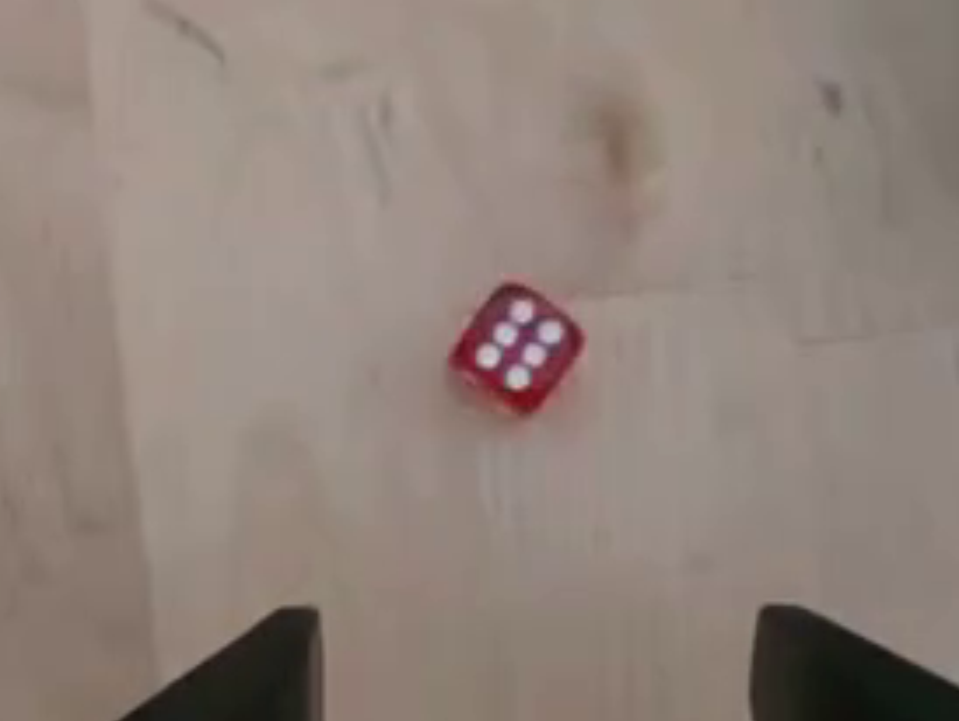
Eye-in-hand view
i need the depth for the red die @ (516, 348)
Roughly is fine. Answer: around 15 centimetres
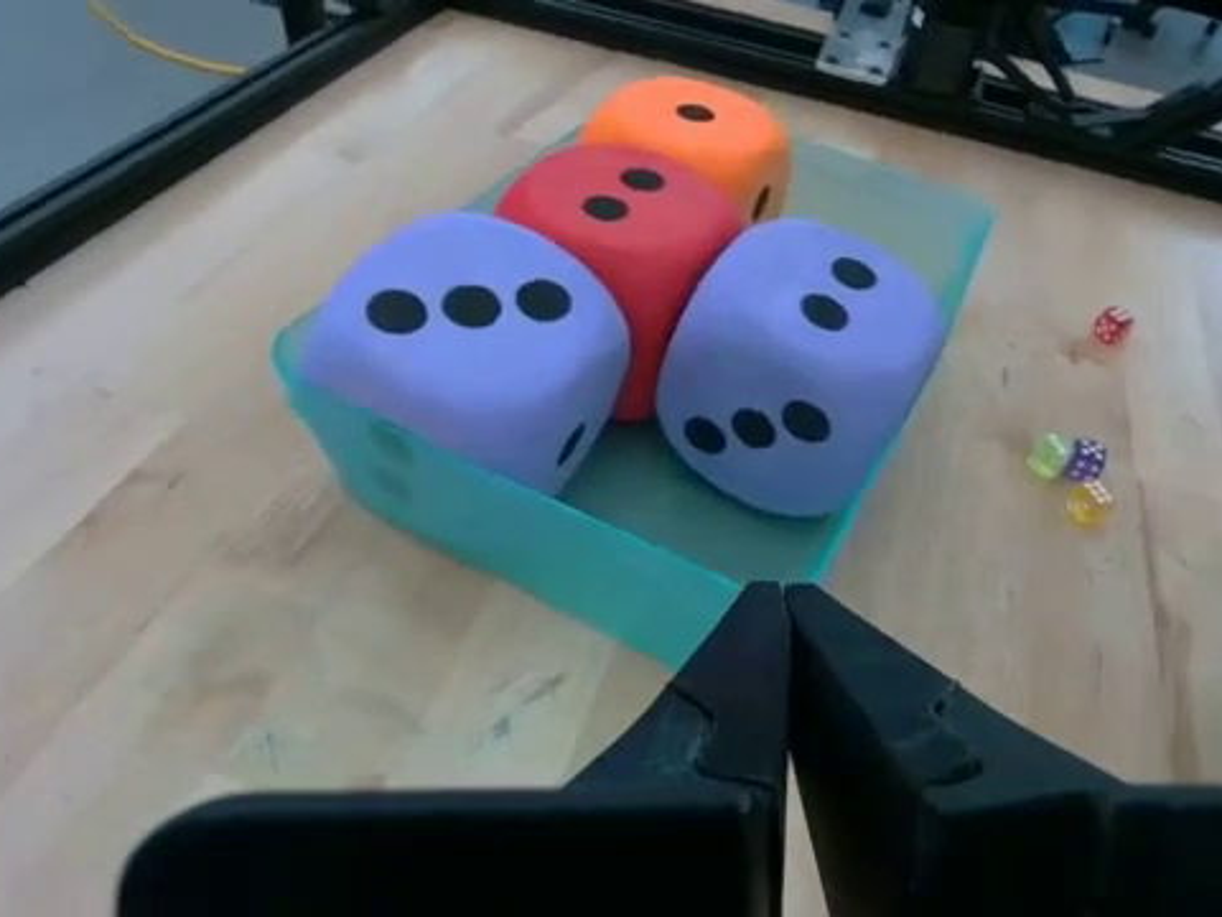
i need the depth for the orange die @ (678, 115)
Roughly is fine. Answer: around 34 centimetres
